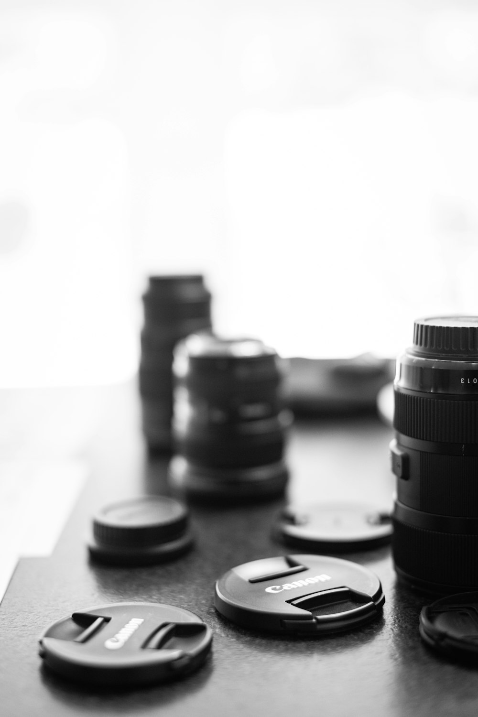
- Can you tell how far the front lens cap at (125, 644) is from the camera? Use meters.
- around 0.569 meters
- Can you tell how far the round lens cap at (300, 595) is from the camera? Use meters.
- around 0.621 meters
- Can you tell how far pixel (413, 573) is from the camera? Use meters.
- around 0.653 meters
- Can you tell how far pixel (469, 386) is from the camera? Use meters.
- around 0.622 meters
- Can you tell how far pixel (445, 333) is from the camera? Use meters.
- around 0.629 meters
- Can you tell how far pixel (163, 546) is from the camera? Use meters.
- around 0.723 meters
